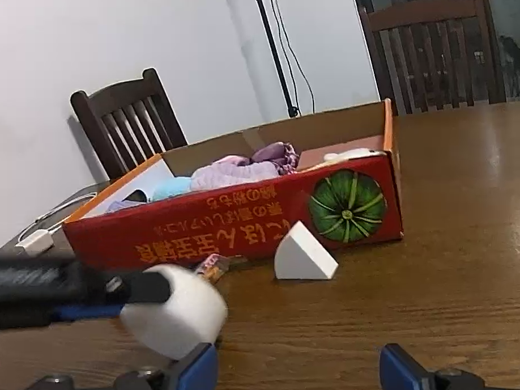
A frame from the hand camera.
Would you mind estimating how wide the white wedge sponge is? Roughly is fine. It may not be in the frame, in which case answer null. 4 cm
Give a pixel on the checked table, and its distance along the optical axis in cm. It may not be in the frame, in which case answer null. null
